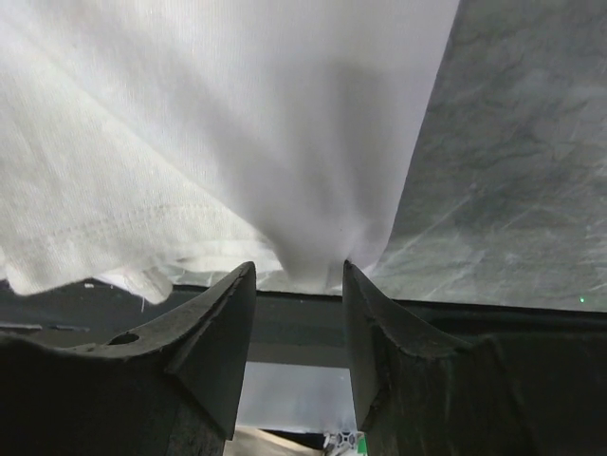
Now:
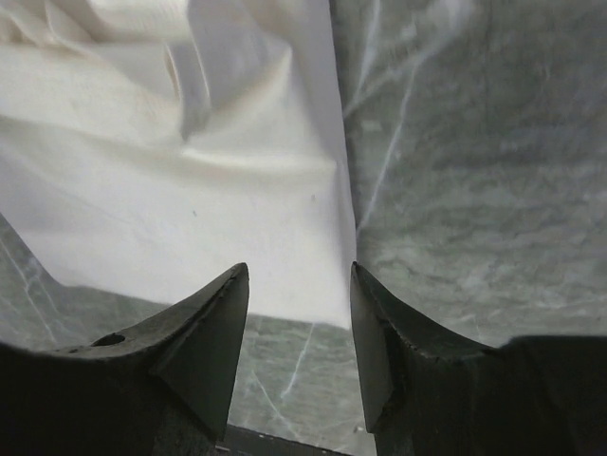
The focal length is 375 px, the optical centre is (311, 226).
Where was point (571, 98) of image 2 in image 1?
out of view
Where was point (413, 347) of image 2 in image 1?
on the gripper
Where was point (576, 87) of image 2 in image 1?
out of view
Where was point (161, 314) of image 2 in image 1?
on the gripper
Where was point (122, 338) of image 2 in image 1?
on the gripper
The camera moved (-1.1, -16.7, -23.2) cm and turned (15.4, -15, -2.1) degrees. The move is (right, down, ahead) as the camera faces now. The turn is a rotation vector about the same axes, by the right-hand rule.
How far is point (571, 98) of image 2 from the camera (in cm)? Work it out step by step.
In image 1: out of view, so can't triangulate
Depth: about 13.8 cm
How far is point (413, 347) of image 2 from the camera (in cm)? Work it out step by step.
In image 1: it moves with the camera, so can't triangulate
Depth: about 6.8 cm
